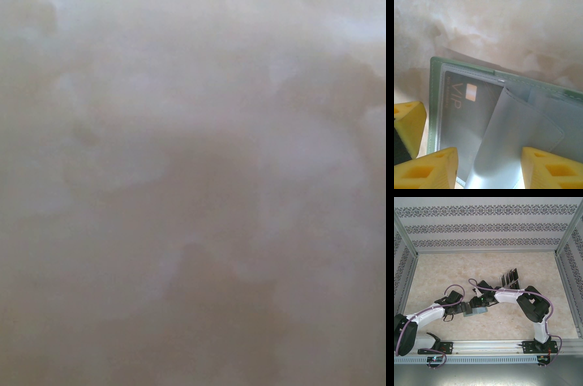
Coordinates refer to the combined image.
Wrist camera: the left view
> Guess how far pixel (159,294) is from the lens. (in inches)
I'd estimate 4.1 inches.
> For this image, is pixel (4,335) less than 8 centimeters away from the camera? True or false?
False.
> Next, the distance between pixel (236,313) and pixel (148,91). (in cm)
Estimated: 4.8 centimeters.
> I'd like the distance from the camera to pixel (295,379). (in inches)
Close to 4.1 inches.
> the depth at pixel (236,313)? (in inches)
The depth is 4.1 inches.
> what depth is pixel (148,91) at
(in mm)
About 103 millimeters from the camera.
